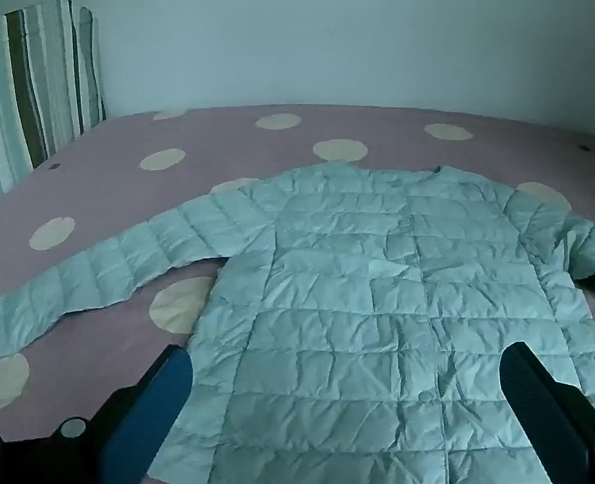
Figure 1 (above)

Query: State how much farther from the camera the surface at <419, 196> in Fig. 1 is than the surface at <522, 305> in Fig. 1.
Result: 19.3 cm
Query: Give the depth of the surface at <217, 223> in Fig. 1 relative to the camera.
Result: 48.0 cm
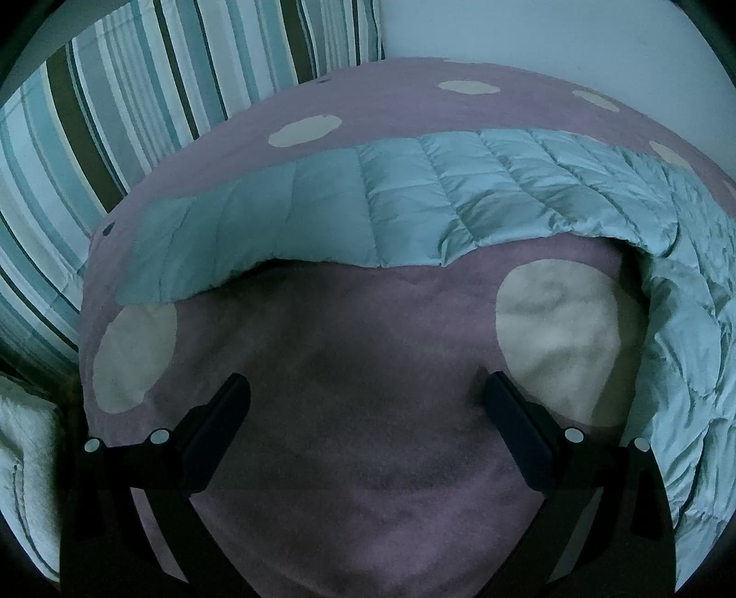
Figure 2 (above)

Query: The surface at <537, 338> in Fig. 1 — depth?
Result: 29.1 cm
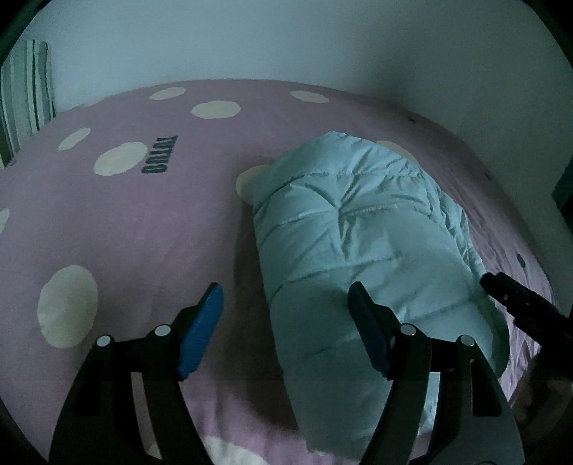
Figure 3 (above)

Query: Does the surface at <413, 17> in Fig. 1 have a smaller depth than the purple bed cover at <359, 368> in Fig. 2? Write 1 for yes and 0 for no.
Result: 0
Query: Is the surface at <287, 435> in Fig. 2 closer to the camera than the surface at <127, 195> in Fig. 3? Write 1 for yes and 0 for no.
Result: 1
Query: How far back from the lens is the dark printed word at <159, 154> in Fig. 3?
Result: 26.6 cm
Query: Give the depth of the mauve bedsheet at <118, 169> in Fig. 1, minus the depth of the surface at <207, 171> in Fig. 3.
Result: 45.5 cm
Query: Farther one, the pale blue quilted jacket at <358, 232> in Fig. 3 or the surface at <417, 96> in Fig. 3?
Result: the surface at <417, 96> in Fig. 3
